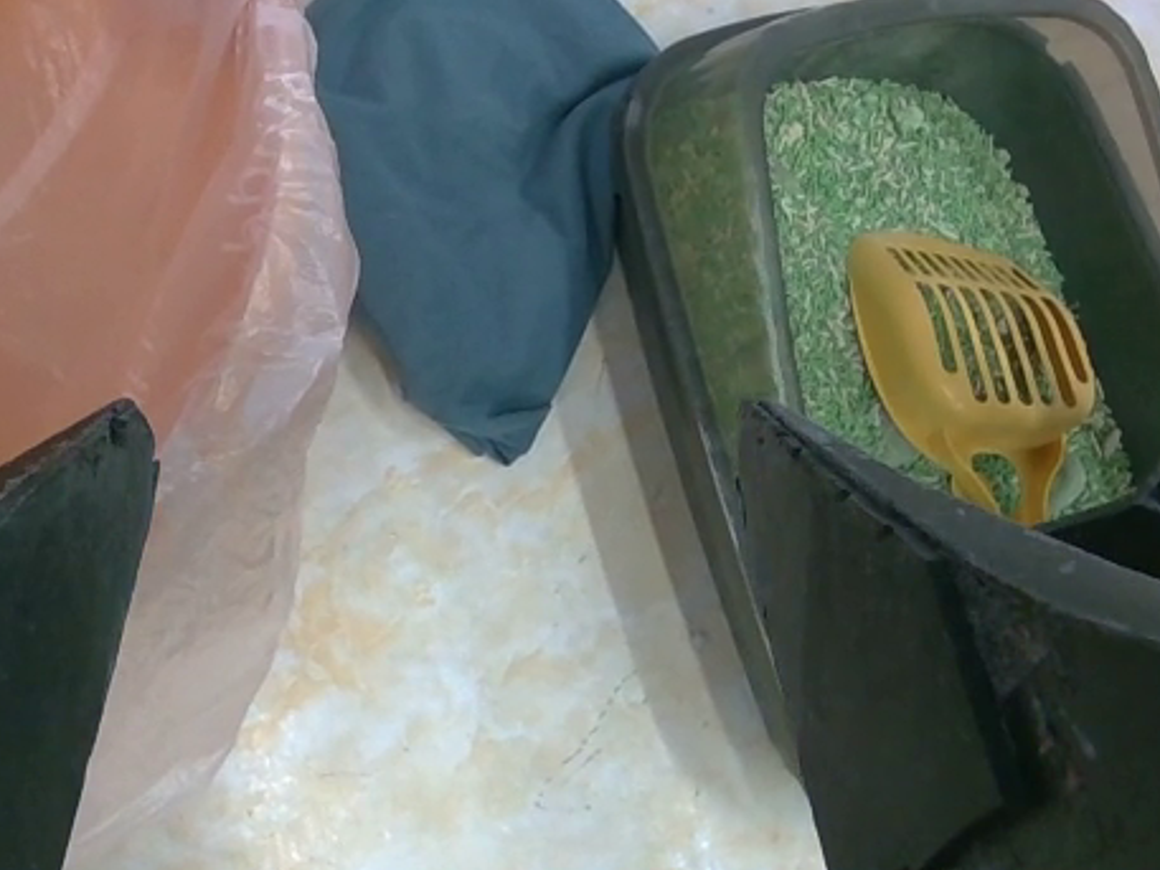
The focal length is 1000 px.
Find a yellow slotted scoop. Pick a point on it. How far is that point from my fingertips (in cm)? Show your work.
Where the fingertips would meet: at (445, 428), depth: about 14.9 cm
Yellow slotted scoop: at (975, 351), depth: about 41.4 cm
Forward = object depth - fingertip depth = 41.4 - 14.9 = 26.5 cm
Right of the fingertips: about 22.5 cm
Down from the fingertips: about 0.2 cm
Straight-line distance = sqrt(forward^2 + right^2 + down^2) = sqrt(26.5^2 + 22.5^2 + 0.2^2) = 34.8 cm
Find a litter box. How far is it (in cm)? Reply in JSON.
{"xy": [1044, 64], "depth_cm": 47.2}
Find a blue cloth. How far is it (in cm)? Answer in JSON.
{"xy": [481, 64], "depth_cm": 44.3}
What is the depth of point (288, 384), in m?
0.170
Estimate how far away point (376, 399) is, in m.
0.423
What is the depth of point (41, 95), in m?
0.296
